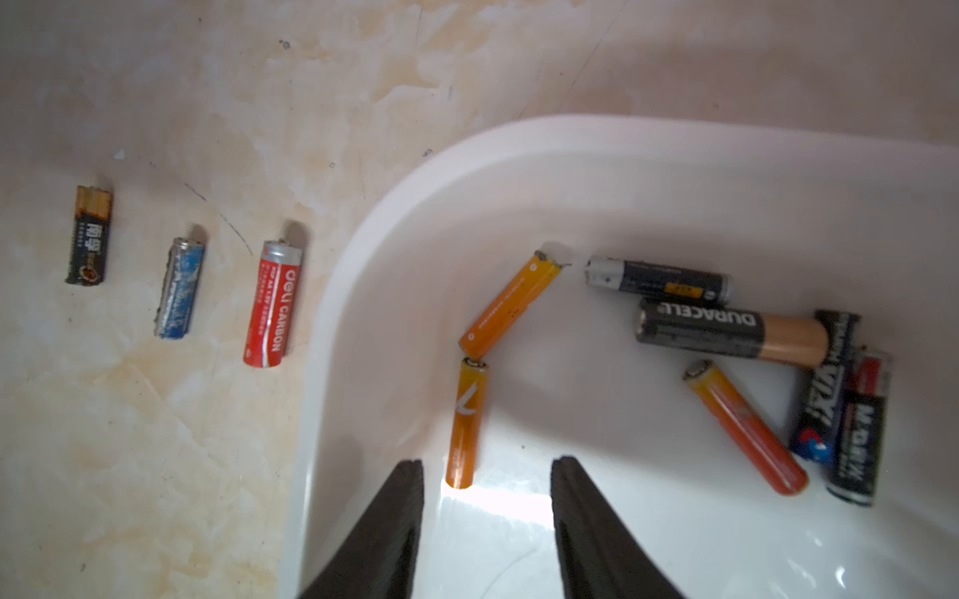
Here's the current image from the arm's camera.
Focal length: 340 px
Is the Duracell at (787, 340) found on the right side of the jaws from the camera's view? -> Yes
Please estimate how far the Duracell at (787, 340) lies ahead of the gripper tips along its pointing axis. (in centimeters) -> Roughly 2.0 centimeters.
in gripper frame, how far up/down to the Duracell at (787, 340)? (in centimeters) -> Up 3.4 centimeters.
